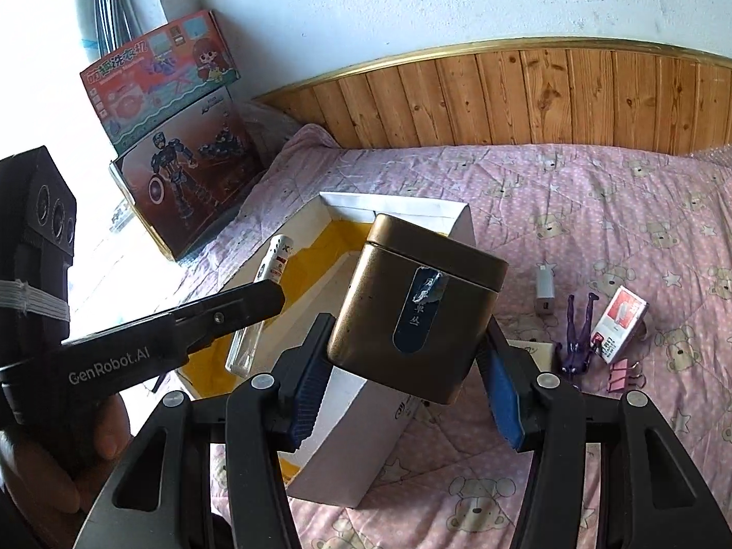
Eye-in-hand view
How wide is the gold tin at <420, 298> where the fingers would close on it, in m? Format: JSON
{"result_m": 0.045}
